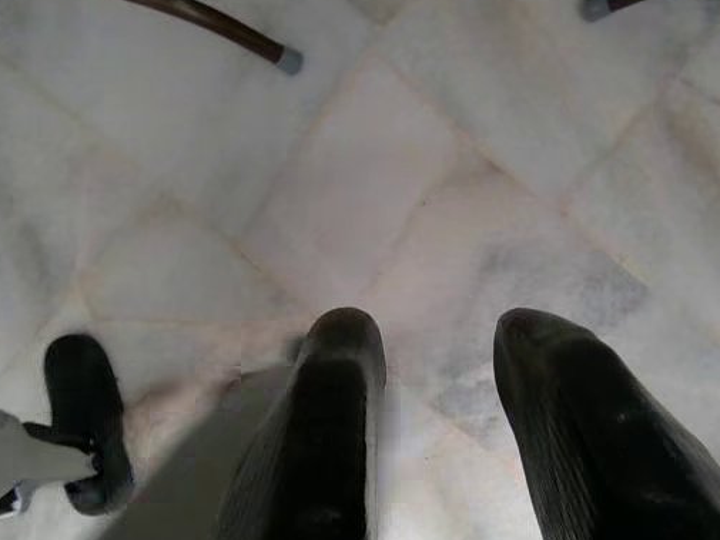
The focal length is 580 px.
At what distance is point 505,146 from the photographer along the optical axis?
25.42 inches

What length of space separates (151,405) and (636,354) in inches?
21.44

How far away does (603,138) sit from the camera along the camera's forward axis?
0.64 meters

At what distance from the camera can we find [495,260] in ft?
2.09

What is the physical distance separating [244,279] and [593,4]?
1.629ft

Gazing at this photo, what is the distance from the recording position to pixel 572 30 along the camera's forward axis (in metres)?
0.65

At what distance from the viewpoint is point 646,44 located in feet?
2.12

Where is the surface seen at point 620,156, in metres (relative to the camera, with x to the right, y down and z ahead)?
(0.293, -0.128, 0.639)

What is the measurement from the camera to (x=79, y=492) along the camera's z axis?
0.60m

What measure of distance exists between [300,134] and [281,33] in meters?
0.12

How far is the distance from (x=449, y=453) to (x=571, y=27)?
499 mm

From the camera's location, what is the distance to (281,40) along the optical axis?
0.67 meters

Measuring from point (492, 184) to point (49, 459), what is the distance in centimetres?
50.8

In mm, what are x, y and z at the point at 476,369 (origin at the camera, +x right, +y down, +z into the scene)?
(130, 111, 631)

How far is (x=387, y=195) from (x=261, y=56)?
0.20 m

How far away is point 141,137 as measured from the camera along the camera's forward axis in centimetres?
66.7

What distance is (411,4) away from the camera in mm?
662

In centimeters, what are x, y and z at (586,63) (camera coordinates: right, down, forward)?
(25.6, -23.3, 64.8)
